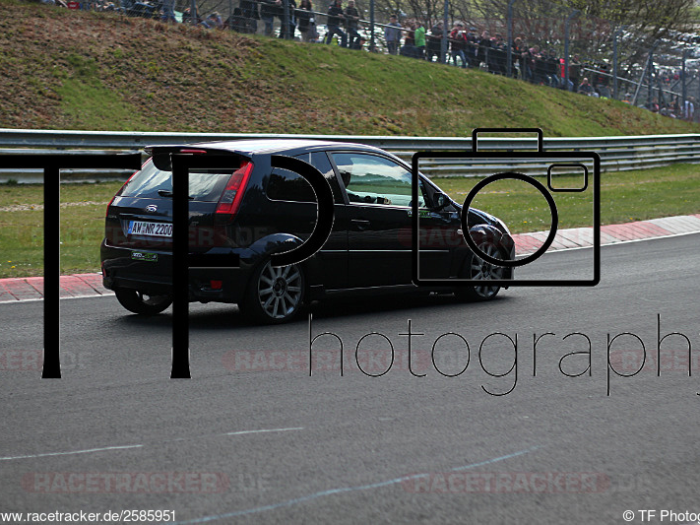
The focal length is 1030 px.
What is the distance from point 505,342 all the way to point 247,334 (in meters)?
2.08

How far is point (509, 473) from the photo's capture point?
15.8 ft

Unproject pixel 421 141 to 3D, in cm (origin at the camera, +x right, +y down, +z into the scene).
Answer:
(171, -288, 2456)

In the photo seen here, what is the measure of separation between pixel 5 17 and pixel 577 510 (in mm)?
27318

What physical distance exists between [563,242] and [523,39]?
2044 centimetres

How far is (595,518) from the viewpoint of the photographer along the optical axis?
14.1ft

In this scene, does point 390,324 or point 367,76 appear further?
point 367,76

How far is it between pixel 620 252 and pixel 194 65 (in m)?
18.4

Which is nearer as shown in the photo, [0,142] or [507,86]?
[0,142]

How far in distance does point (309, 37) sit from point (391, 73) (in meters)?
3.07

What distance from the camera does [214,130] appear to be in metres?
27.0

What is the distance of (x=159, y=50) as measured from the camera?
2991 cm

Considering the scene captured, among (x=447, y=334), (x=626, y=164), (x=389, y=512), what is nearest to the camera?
(x=389, y=512)

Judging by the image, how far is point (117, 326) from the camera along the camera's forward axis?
8.83 m

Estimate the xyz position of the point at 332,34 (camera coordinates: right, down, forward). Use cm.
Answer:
(-58, -743, 3372)

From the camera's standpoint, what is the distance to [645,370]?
7.14m

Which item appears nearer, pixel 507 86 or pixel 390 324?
pixel 390 324

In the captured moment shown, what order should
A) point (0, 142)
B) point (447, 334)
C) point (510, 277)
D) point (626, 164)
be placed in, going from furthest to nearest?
point (626, 164), point (0, 142), point (510, 277), point (447, 334)

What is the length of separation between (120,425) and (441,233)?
4823 mm

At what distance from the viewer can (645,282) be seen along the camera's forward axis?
11.7 m

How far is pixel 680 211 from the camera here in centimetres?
1934

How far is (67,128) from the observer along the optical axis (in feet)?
78.8

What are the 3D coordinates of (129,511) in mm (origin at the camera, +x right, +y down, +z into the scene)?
(-913, 1031, 4272)
